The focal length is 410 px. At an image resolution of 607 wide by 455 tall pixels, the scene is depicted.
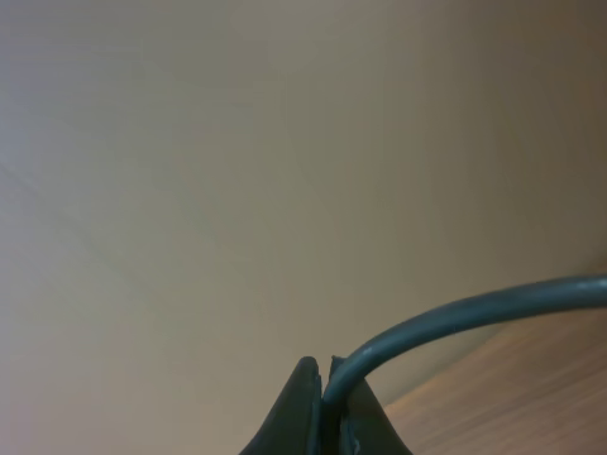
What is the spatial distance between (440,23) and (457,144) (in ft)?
0.44

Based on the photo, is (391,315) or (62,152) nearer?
(62,152)

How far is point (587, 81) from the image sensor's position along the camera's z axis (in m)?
0.43

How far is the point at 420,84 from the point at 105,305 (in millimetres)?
507

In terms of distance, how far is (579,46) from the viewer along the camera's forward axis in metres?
0.42

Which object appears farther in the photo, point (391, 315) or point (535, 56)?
point (391, 315)

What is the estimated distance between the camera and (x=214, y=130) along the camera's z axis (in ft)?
1.56

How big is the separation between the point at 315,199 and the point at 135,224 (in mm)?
230

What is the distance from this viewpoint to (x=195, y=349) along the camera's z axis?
620 mm

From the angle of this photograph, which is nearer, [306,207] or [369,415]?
[369,415]

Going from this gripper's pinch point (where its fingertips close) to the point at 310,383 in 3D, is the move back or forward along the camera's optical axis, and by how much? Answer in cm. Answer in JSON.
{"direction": "back", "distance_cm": 1.8}

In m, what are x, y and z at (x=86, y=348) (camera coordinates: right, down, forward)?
(-0.320, 0.179, 0.626)

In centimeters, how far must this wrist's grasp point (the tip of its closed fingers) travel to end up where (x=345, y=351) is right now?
54.2

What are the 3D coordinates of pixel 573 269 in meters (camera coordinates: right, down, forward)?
(0.369, 0.058, 0.533)

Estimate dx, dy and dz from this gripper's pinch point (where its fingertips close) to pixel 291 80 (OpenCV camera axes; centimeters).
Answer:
(-1.8, -19.6, 35.5)

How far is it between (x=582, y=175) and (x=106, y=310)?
655 millimetres

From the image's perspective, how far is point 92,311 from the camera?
596 mm

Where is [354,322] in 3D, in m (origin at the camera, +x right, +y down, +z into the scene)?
(0.075, 0.137, 0.588)

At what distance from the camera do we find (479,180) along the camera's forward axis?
0.49 metres

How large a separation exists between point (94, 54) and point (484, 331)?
605mm

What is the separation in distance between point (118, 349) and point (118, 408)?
0.13 meters

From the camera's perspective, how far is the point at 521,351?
0.51m

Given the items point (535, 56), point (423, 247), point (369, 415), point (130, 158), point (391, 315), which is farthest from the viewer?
point (391, 315)

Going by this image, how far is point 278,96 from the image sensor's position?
18.00 inches

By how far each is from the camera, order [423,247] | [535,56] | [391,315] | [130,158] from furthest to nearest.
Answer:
1. [391,315]
2. [423,247]
3. [130,158]
4. [535,56]

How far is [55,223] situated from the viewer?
53.7cm

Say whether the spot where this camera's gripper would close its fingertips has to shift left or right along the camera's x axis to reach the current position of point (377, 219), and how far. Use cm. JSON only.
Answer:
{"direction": "right", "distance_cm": 8.9}
